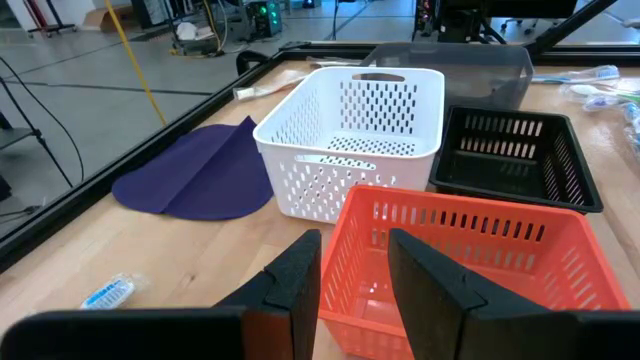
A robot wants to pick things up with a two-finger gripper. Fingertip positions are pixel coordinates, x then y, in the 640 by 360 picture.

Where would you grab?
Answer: [[66, 324], [158, 277]]

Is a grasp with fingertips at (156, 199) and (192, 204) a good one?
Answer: No

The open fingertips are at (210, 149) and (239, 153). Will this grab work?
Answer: Yes

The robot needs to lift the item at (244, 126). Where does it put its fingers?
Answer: [[210, 145], [251, 144]]

